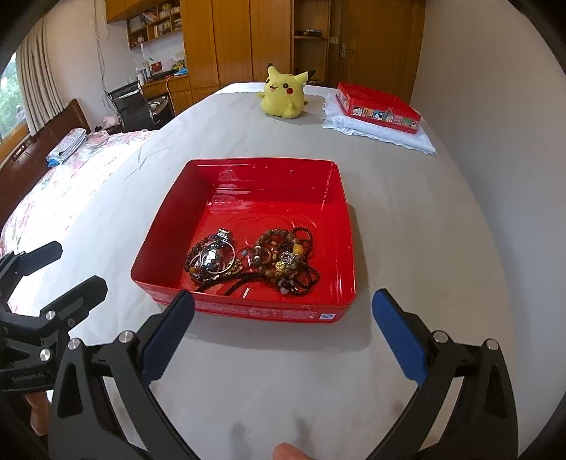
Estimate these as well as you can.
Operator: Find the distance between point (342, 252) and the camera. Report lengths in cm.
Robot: 26.7
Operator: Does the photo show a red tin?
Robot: yes
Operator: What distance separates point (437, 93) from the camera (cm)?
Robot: 125.4
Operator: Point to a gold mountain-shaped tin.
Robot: can't see any gold mountain-shaped tin
